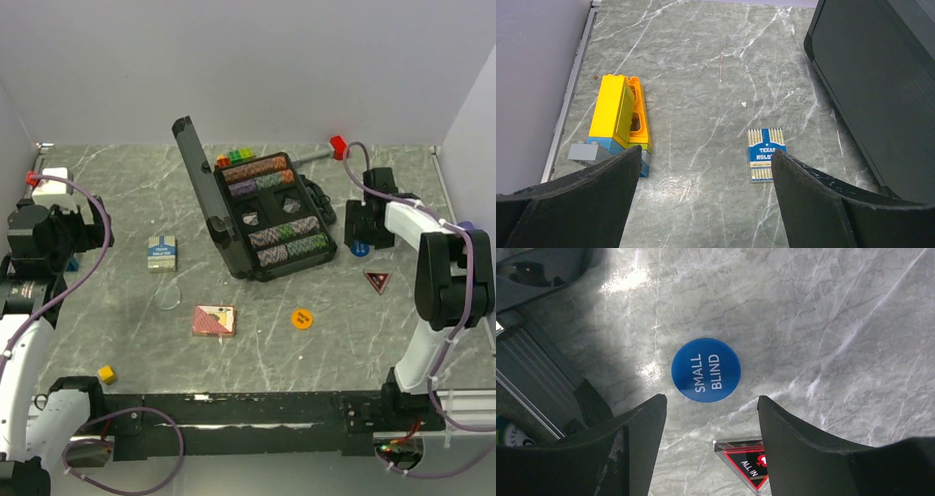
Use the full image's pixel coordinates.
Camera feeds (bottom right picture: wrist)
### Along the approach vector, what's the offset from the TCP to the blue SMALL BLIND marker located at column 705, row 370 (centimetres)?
That'd be 2.0 centimetres.

